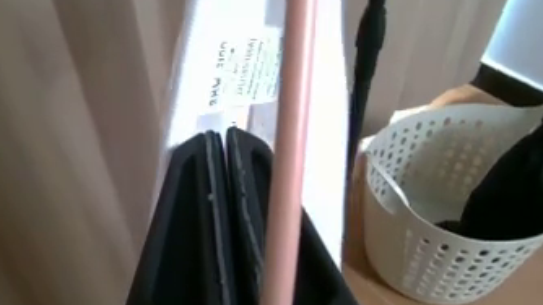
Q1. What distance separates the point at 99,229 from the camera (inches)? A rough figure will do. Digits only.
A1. 38

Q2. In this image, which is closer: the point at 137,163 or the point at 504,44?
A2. point at 137,163

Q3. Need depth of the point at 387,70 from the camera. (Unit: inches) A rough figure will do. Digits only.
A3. 55

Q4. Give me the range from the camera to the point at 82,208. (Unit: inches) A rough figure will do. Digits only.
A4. 35

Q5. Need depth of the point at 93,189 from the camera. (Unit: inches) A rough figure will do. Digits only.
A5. 35

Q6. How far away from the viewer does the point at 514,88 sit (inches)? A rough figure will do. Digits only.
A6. 72

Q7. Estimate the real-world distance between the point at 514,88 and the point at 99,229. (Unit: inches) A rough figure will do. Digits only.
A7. 56

